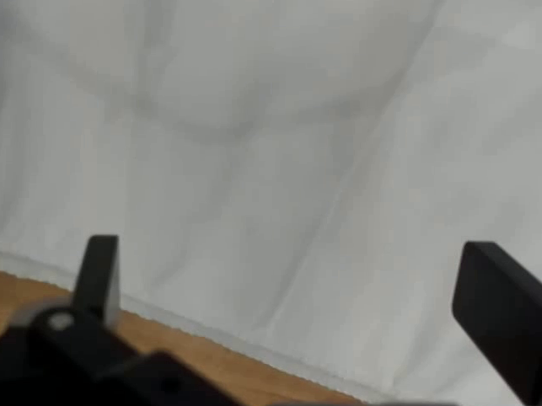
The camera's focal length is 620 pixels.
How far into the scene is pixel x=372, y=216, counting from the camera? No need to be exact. 25 centimetres
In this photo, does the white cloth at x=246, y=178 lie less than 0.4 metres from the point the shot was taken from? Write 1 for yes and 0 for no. 1
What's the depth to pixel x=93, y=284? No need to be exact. 13 centimetres
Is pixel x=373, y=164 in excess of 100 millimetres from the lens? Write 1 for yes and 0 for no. 1
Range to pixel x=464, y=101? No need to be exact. 23 centimetres
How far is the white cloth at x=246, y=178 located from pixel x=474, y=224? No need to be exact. 9 centimetres
